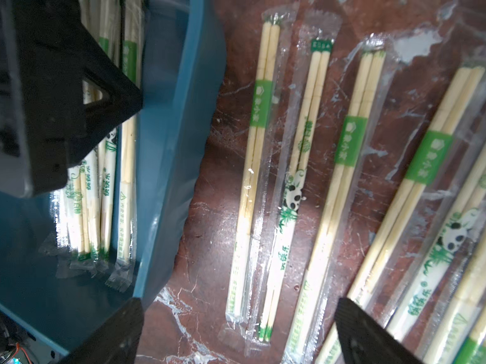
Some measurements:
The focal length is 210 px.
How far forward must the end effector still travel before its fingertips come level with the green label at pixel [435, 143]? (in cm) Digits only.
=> 4.9
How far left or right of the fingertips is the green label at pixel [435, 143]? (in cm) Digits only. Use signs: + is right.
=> +10.6
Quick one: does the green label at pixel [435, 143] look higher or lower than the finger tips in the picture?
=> higher
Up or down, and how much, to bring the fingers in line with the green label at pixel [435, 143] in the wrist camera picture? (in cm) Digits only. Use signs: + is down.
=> -5.7
